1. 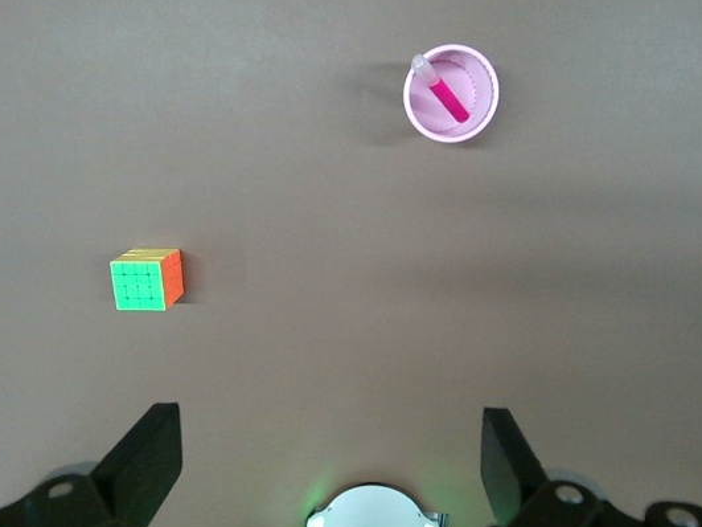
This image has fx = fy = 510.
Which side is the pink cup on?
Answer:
right
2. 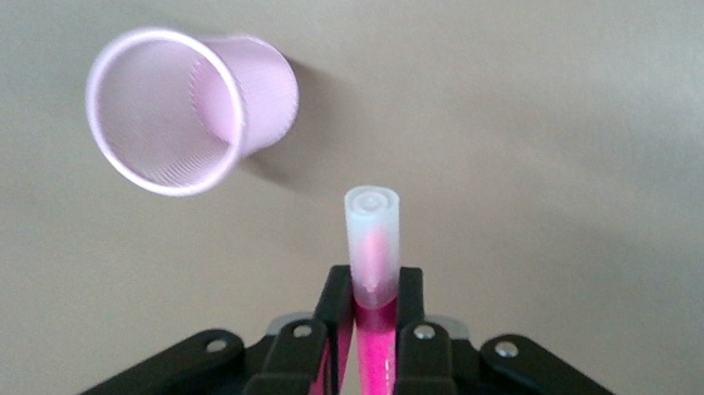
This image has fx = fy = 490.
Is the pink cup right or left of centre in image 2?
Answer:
left
